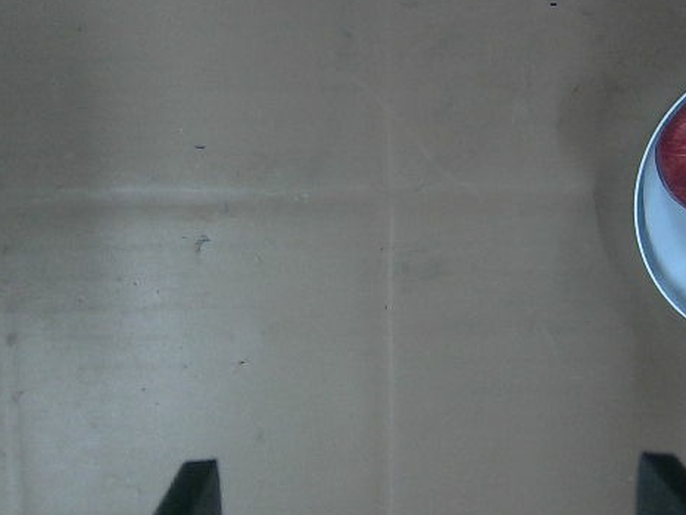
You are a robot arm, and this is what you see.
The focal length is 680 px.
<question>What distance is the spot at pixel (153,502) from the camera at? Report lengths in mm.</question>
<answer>466</answer>
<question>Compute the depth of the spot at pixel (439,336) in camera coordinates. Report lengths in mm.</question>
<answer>446</answer>
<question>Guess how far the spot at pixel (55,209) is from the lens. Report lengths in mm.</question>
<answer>438</answer>
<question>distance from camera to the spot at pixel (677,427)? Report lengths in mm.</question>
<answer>453</answer>
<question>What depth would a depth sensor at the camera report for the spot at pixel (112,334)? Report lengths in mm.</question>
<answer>449</answer>
